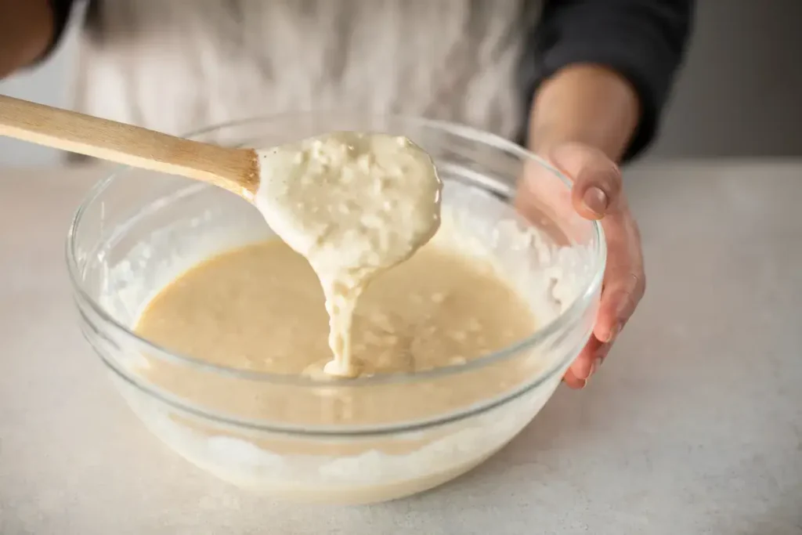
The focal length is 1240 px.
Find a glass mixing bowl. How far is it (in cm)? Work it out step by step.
Location: (327, 442)
Edges: (82, 330), (592, 313)
Size in pixels = √((592 − 82)² + (330 − 313)²) = 510 px
True size ≈ 23.8 cm
Depth = focal length × true size ÷ size in pixels = 1240 × 23.8 ÷ 510 = 57.9 cm
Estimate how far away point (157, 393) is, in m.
0.559
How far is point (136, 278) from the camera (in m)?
0.708
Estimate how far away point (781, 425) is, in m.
0.644
